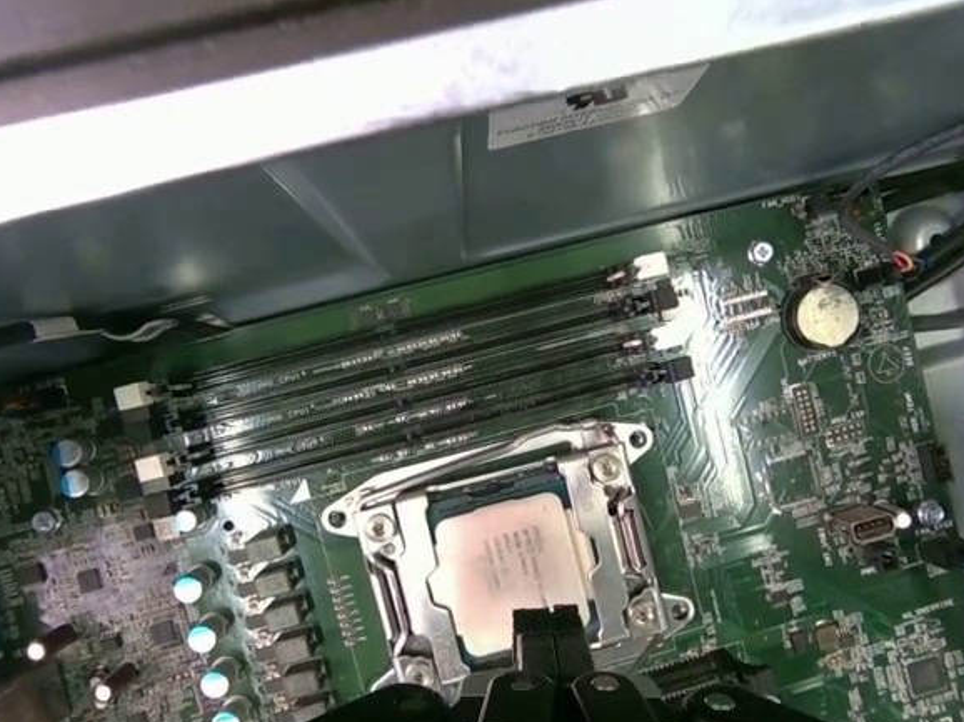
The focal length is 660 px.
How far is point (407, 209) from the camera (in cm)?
12.2
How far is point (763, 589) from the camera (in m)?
0.208
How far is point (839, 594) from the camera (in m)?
0.210
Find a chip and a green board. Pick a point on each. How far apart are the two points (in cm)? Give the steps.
Chip: pixel (926, 674), depth ≈ 21.3 cm
Green board: pixel (786, 436), depth ≈ 20.8 cm
Gap in the image plane ≈ 9.2 cm
Depth gap = 21.3 − 20.8 = 0.5 cm
Distance = √(gap in the image plane² + depth gap²) = √(9.2² + 0.5²) = 9.2 cm
